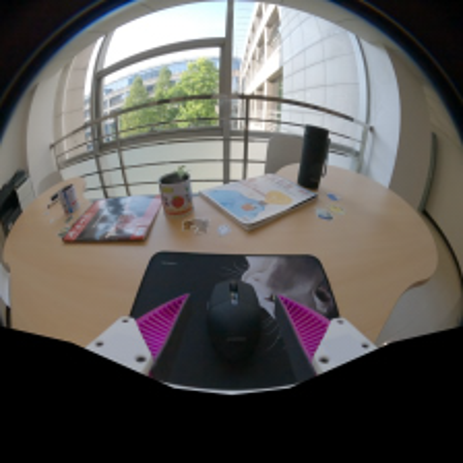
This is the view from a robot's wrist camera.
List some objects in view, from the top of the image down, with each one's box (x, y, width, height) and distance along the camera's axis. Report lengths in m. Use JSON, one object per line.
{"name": "black cylindrical speaker", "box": [298, 126, 33, 64], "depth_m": 0.459}
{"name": "white chair", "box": [265, 132, 39, 42], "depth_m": 1.157}
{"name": "white book", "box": [200, 174, 118, 55], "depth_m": 0.435}
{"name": "red magazine", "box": [62, 196, 99, 46], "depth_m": 0.390}
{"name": "small sticker", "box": [329, 205, 16, 10], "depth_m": 0.452}
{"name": "small sticker", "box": [316, 209, 17, 12], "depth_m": 0.429}
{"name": "small sticker", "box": [217, 223, 12, 13], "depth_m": 0.372}
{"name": "black mouse pad", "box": [130, 252, 209, 139], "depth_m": 0.168}
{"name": "black computer mouse", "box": [207, 281, 53, 81], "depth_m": 0.183}

